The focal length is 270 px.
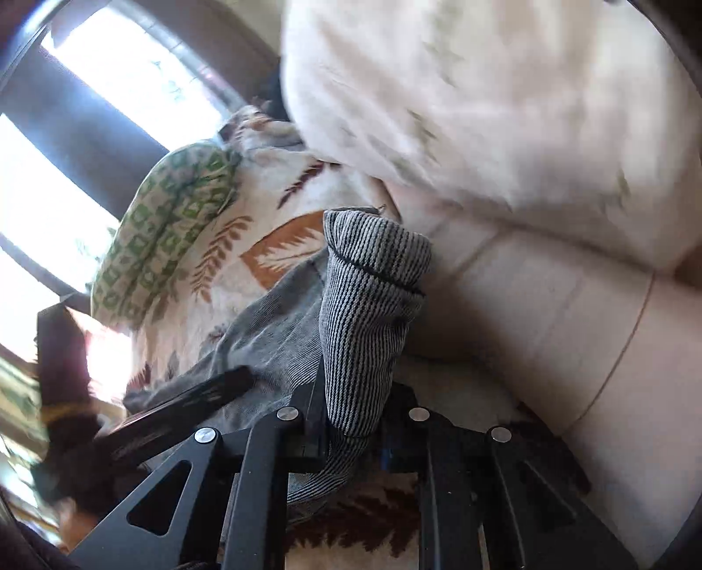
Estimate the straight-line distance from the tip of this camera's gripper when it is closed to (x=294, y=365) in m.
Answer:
0.05

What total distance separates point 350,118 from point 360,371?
5.63 inches

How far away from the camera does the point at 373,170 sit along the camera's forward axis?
6.99 inches

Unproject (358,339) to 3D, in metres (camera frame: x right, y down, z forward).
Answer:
(0.003, 0.013, 0.075)

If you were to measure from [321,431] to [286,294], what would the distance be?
0.483 ft

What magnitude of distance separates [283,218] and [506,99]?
30.1 centimetres

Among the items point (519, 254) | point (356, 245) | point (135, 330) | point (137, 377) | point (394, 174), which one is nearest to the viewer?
point (356, 245)

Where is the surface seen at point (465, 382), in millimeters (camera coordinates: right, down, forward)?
(64, 49, 133)

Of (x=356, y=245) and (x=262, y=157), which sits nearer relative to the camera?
(x=356, y=245)

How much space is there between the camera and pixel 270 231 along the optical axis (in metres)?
0.33

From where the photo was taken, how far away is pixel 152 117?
0.69 meters

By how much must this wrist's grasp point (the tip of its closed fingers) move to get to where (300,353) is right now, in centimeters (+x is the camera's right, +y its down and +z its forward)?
(-3.2, 0.2, 3.9)

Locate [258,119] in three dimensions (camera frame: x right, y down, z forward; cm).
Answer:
(-18.3, -35.1, 44.2)

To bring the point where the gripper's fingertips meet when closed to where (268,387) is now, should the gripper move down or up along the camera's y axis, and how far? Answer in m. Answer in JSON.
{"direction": "down", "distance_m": 0.026}

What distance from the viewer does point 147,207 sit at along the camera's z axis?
1.292 feet

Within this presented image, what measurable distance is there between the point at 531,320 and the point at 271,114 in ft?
1.70

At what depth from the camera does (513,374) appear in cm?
10.2

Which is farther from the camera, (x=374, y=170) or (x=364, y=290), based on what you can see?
(x=374, y=170)

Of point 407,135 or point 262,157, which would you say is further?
point 262,157

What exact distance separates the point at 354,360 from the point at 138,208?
544 millimetres

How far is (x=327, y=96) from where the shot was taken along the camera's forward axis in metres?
0.14

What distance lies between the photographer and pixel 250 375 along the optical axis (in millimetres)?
172

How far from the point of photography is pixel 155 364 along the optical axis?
1.161 feet

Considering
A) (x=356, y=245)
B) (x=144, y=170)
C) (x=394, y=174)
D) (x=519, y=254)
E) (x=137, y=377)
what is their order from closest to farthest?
(x=356, y=245) < (x=519, y=254) < (x=394, y=174) < (x=137, y=377) < (x=144, y=170)

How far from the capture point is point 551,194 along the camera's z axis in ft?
0.21

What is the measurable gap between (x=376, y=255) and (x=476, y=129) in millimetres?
58

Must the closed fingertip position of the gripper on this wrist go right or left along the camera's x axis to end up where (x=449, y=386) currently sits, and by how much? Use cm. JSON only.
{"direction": "right", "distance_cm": 5.4}
